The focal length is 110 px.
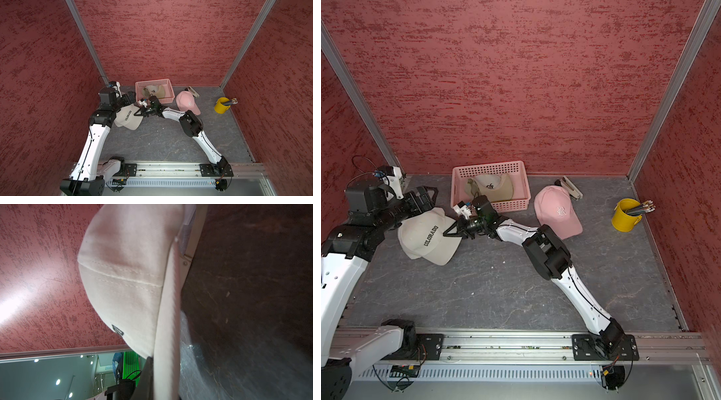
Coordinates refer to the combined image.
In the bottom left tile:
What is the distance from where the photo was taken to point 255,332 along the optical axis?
99 millimetres

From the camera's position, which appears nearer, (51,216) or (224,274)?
(224,274)

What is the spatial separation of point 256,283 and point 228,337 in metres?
0.06

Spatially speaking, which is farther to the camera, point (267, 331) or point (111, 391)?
point (111, 391)

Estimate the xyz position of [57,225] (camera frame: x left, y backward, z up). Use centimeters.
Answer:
(27.6, -30.9, 19.5)

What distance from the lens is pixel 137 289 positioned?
7.8 cm

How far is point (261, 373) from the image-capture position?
94 millimetres

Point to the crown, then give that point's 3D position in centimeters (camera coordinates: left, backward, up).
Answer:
(125,272), at (2.0, -7.8, 1.8)

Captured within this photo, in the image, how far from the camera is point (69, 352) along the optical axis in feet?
2.10

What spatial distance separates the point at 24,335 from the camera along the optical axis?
525 mm

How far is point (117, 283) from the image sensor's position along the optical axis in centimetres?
8.1

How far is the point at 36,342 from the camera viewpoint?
0.57 metres

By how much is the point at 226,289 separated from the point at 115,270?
0.402 ft

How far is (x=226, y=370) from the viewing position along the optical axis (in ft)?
0.41

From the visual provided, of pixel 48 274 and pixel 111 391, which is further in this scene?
pixel 48 274

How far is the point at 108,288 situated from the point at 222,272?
130 millimetres

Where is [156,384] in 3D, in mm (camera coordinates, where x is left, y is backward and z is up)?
(-1, -64, -46)
